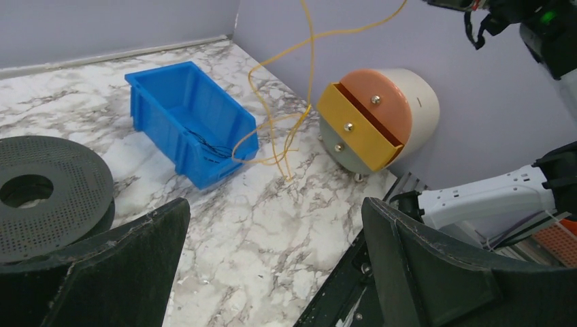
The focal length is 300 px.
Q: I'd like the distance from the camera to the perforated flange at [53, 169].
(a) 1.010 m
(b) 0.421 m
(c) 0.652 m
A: (b) 0.421 m
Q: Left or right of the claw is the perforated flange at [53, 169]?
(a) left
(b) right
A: (a) left
